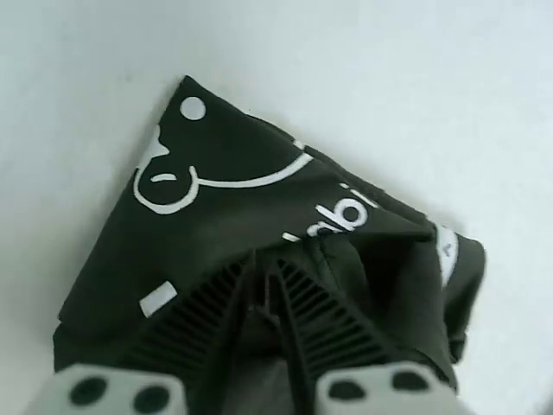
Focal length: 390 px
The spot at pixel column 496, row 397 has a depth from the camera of 7.9 inches.
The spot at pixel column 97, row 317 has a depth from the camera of 6.2 inches.
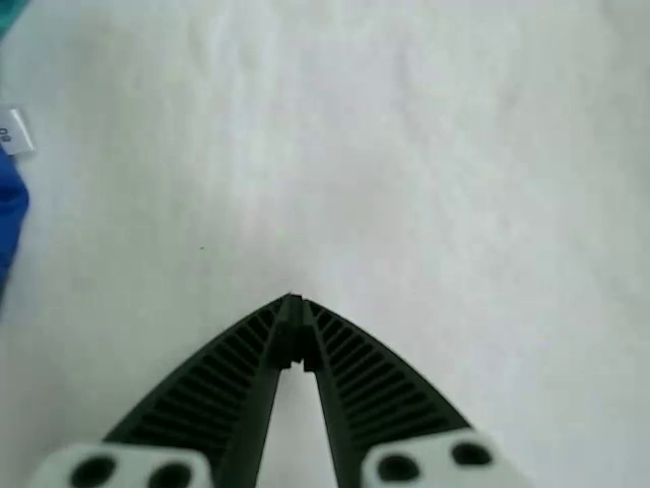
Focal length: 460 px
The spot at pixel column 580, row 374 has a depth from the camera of 5.0 inches.
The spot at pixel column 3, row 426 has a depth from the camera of 6.0 inches.
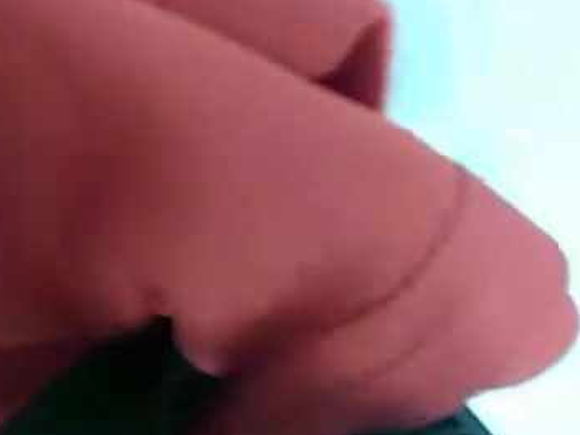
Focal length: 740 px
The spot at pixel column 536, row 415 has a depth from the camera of 5.2 inches.
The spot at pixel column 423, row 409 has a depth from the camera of 3.7 inches.
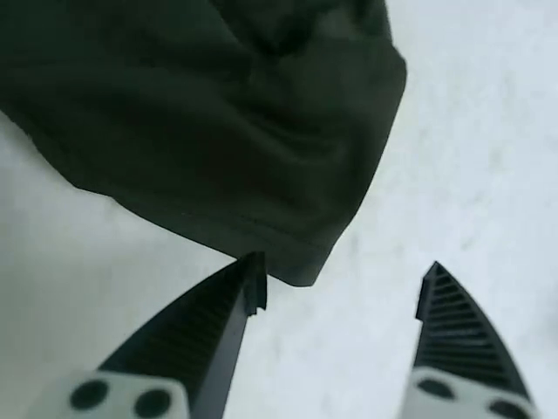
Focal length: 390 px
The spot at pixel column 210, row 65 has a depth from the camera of 5.7 inches.
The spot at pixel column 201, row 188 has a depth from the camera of 6.0 inches.
